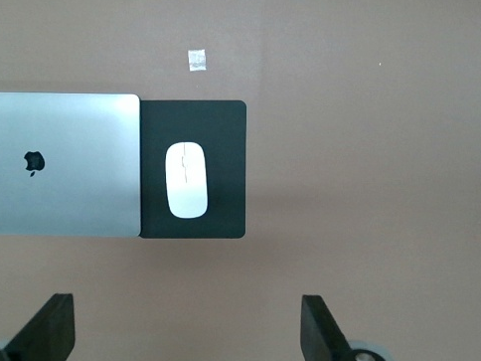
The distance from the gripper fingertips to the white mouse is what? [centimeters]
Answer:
40.3cm
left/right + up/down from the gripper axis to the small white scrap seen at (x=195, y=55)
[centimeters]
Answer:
left by 1.5cm, up by 17.5cm
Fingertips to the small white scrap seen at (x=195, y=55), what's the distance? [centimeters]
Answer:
43.8cm
